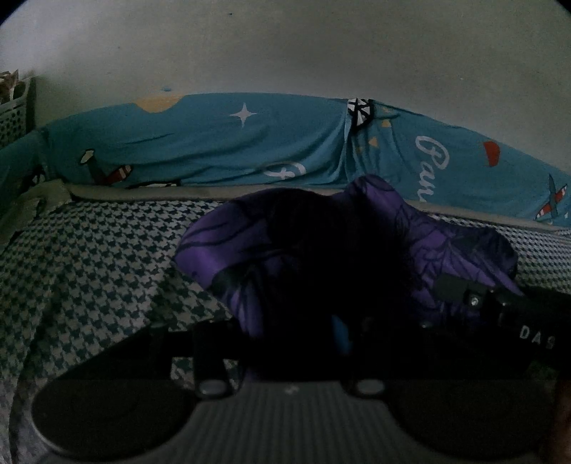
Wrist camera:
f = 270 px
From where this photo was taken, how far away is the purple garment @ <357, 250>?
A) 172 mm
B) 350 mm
A
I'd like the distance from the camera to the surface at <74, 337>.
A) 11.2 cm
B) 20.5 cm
B
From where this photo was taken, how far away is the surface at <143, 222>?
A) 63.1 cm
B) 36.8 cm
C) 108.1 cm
B
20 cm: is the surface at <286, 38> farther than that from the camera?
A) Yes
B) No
A
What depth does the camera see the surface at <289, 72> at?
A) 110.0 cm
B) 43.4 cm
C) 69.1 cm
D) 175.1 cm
B
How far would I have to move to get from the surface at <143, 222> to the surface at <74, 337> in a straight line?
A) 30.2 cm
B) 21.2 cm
B
